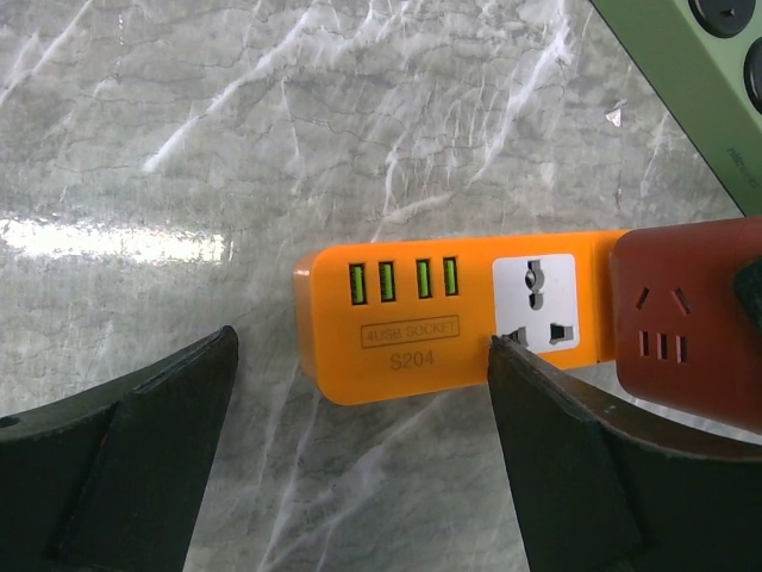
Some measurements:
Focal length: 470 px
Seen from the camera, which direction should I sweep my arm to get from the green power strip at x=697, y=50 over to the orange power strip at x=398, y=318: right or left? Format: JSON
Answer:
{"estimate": "left"}
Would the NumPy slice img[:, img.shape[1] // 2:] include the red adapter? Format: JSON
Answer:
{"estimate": "yes"}
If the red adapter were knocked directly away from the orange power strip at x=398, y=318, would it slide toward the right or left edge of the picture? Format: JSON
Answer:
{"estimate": "right"}
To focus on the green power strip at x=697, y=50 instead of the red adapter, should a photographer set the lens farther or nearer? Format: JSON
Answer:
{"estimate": "farther"}
